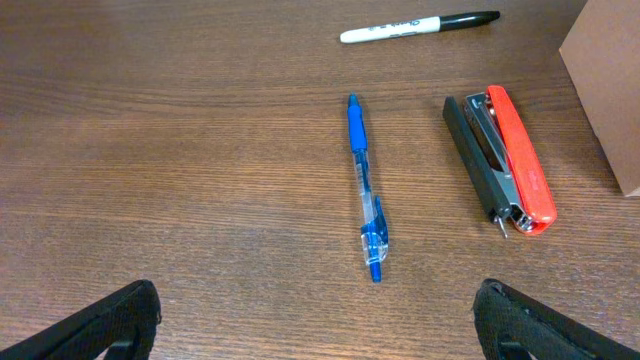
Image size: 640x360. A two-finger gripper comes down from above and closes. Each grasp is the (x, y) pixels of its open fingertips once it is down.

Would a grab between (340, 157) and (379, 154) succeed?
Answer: Yes

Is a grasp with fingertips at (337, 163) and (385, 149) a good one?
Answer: Yes

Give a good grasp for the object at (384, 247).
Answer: [[342, 180], [385, 175]]

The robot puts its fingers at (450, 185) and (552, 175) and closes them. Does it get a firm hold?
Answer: Yes

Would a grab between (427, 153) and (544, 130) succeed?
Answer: Yes

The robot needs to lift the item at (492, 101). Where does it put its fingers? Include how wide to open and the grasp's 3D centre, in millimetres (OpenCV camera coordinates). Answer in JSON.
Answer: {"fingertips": [[448, 169], [539, 152]], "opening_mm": 60, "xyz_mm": [113, -13, 211]}

